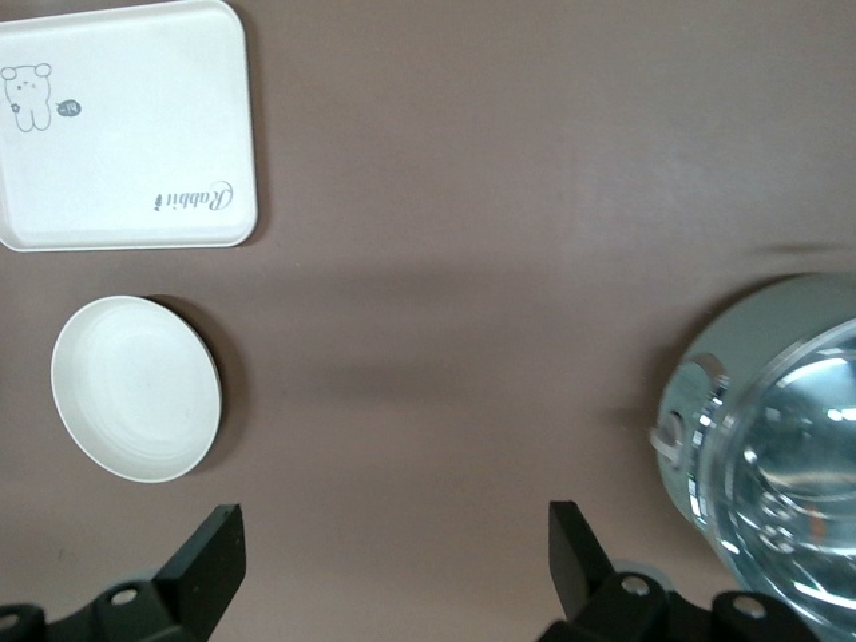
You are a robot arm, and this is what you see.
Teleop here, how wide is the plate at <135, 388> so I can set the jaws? 197 mm
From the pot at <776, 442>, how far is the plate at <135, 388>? 601 mm
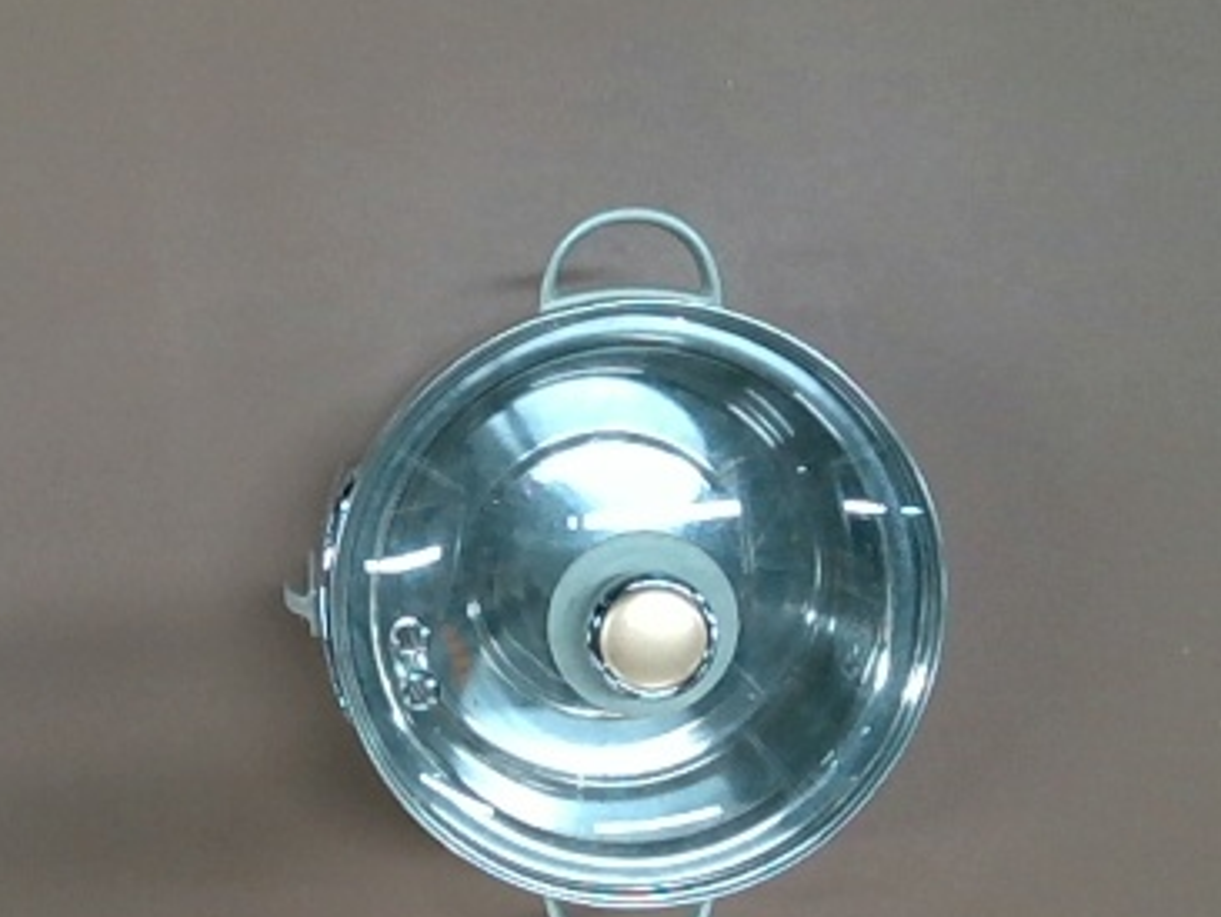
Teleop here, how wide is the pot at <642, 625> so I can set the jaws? 241 mm
